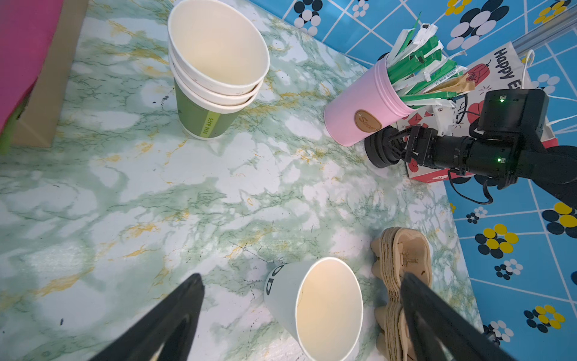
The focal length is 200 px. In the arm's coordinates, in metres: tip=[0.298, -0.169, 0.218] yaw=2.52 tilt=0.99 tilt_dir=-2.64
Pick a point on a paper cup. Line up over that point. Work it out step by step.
Paper cup: at (313, 297)
Where the gripper would land: (207, 267)
Error right in the picture ≈ 0.142 m
Error up in the picture ≈ -0.039 m
Picture right, in the arm's axes = (cos(yaw), sin(yaw)) = (cos(2.52), sin(2.52)) = (-0.813, 0.582)
Picture up, in the arm's axes = (-sin(yaw), cos(yaw)) = (-0.582, -0.813)
Move = error right · picture right + error up · picture up = 0.142 · (-0.813, 0.582) + (-0.039) · (-0.582, -0.813) = (-0.093, 0.114) m
Target = tip + move = (0.298, -0.169) + (-0.093, 0.114) = (0.205, -0.055) m
Distance to move = √((-0.093)² + 0.114²) = 0.147 m
Lined up before the move (within 0.02 m)? 0.147 ≥ 0.02, so no
